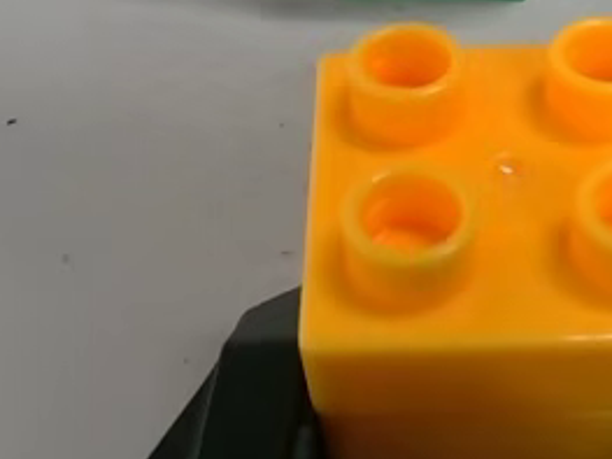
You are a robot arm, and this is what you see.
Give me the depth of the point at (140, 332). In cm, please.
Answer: Approximately 10.7 centimeters.
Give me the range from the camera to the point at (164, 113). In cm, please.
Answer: Approximately 13.2 centimeters.
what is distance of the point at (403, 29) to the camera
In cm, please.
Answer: Approximately 8.0 centimeters.
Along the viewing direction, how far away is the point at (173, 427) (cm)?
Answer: Approximately 7.4 centimeters.
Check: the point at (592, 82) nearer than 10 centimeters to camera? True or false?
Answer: True.
